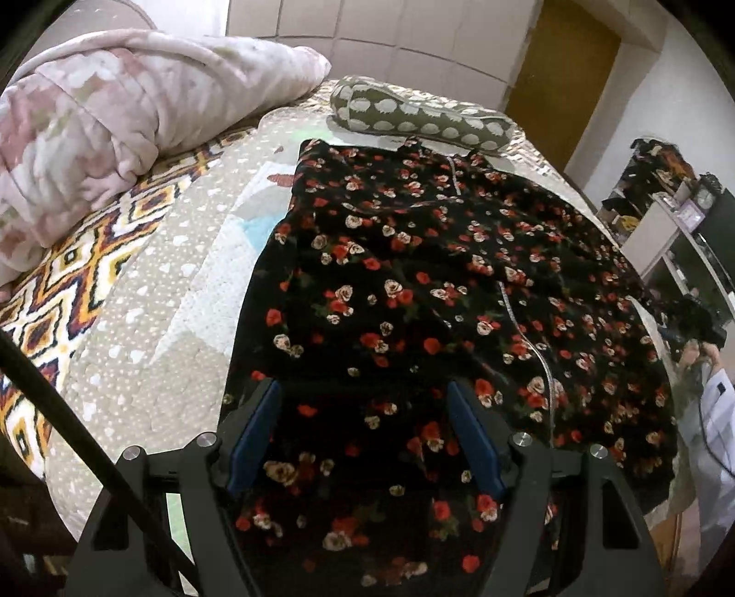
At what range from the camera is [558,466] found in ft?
0.198

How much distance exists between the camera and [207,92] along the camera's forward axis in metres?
0.310

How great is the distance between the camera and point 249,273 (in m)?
0.238

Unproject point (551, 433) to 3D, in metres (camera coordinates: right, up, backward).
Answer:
(0.147, -0.099, -0.171)

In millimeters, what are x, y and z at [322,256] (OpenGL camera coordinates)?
(-37, 45, -241)

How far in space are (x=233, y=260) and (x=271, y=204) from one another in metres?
0.100

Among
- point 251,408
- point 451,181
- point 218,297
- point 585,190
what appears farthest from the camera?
point 585,190

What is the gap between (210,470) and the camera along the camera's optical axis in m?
0.060

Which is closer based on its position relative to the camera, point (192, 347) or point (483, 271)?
point (192, 347)

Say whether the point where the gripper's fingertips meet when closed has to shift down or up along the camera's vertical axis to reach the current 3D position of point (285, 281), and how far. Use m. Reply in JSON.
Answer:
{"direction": "up", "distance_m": 0.055}

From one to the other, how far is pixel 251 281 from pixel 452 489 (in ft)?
0.664

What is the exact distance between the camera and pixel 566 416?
0.593ft

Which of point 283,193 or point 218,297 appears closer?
point 218,297

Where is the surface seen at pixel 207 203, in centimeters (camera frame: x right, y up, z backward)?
(-19.1, 12.7, -28.8)

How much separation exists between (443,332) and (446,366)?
26mm

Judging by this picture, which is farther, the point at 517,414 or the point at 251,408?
the point at 517,414

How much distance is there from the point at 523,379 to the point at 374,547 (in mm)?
166

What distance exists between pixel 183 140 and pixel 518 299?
56.4cm

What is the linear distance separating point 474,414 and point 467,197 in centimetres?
38.0

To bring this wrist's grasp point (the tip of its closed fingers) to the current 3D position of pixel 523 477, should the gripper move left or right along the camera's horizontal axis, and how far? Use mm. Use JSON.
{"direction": "right", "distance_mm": 41}

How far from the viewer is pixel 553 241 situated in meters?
0.338

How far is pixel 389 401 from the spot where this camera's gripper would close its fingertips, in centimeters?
5.2

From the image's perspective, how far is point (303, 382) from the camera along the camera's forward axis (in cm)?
15.4

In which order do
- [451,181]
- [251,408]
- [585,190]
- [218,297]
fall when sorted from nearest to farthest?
[251,408]
[218,297]
[451,181]
[585,190]

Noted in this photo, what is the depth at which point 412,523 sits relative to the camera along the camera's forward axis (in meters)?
0.126

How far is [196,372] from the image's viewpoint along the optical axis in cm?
17.4

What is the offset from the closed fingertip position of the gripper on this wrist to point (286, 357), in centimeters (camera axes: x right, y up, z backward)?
(-5.0, 0.3, -4.6)
